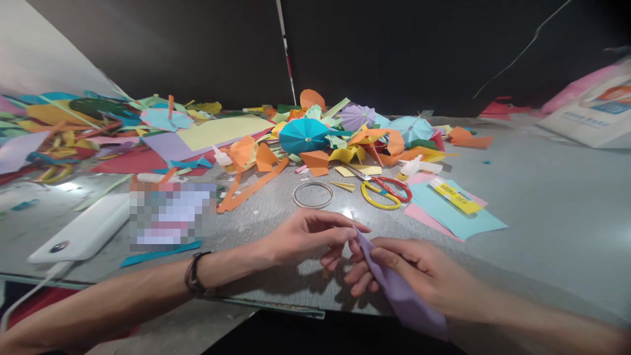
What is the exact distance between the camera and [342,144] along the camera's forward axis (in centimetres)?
42.1

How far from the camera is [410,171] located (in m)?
0.340

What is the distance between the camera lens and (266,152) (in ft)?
1.291

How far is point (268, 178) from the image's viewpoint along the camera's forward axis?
391 mm

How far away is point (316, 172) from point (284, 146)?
0.121m

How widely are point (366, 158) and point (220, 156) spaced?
0.366 metres

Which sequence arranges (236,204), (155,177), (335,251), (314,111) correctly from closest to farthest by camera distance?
(335,251) < (236,204) < (155,177) < (314,111)

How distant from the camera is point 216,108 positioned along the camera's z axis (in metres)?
0.745

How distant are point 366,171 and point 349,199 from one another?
11.7 cm

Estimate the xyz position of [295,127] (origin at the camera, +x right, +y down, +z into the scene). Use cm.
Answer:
(-6.9, -15.9, 39.7)

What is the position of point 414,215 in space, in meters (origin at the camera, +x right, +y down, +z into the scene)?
(0.178, 0.103, 0.312)

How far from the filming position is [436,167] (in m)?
0.396

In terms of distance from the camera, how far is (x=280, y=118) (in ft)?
1.973

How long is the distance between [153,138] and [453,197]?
0.879 meters

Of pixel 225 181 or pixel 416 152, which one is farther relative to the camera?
pixel 416 152

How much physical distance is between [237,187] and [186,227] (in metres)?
0.134

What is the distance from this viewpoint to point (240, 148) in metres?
0.357

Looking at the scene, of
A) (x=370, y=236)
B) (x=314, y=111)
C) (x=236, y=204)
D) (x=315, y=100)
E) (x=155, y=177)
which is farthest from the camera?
(x=315, y=100)

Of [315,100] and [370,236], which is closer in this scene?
[370,236]

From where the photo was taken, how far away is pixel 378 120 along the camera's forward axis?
571 millimetres

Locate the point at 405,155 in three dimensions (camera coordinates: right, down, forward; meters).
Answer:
(0.220, -0.072, 0.429)

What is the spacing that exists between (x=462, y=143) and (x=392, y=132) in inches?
11.94
